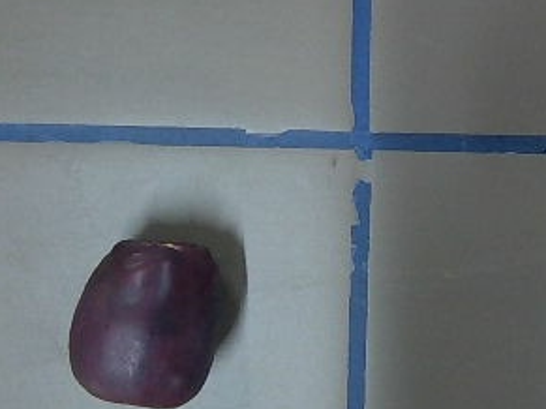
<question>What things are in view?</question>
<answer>A dark purple, rounded object that looks like a fruit or vegetable and strips of blue tape are on a pale surface.</answer>
<question>More than 100 cm between the camera and point (156,218)? Write 1 for yes and 0 for no.</question>
<answer>0</answer>
<question>Less than 100 cm between the lens and point (72,124)? Write 1 for yes and 0 for no.</question>
<answer>1</answer>
<question>Give me the direct distance from the purple apple located at (145,325) to point (72,124). Answer in cm.</question>
<answer>12.2 cm</answer>
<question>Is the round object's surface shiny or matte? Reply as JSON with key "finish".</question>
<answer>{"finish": "shiny"}</answer>
<question>Work out how far the purple apple located at (145,325) is from the camera's viewpoint. Answer in cm.</question>
<answer>43.5 cm</answer>
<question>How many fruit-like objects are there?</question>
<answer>Just one.</answer>
